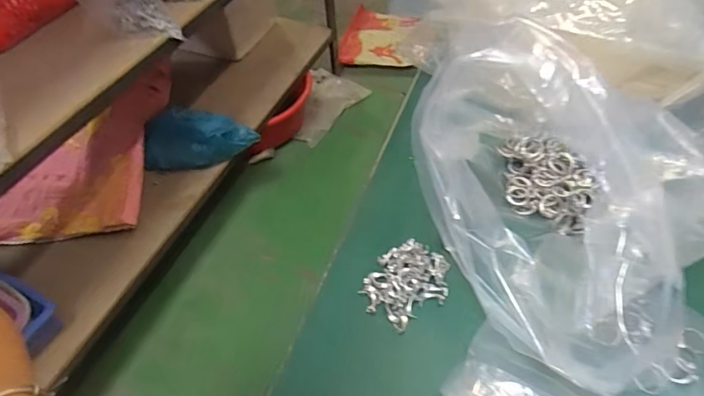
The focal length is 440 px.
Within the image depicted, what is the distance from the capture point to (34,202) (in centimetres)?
109.8

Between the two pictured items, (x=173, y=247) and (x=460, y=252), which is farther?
(x=173, y=247)

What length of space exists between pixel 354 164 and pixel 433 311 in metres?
1.157

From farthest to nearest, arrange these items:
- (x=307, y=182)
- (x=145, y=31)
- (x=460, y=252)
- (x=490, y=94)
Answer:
(x=307, y=182) > (x=145, y=31) > (x=490, y=94) > (x=460, y=252)

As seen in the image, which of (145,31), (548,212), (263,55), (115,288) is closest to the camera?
(548,212)

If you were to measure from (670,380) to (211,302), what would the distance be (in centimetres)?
107.5

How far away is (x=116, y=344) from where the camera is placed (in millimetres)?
1106

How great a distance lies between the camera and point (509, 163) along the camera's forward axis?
1.467 feet

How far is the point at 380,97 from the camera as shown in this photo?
162.1cm

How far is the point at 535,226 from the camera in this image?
395mm

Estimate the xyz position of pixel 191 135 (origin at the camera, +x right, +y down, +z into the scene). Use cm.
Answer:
(-39.6, -15.4, 109.5)

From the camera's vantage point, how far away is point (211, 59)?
146.3 cm

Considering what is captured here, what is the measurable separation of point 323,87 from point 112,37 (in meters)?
0.881

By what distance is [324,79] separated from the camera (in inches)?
66.16

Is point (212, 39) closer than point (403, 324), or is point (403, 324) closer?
point (403, 324)

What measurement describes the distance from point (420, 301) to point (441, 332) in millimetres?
29

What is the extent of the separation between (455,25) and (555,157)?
7.93 inches

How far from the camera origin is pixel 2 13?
870 mm

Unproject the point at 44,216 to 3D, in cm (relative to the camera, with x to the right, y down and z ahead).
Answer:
(-74.5, 4.4, 108.4)

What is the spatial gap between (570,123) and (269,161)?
1.249 meters

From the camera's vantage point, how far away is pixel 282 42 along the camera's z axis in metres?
1.578

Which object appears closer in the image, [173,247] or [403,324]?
[403,324]

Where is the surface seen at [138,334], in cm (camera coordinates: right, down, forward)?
(-53.9, 34.5, 112.0)
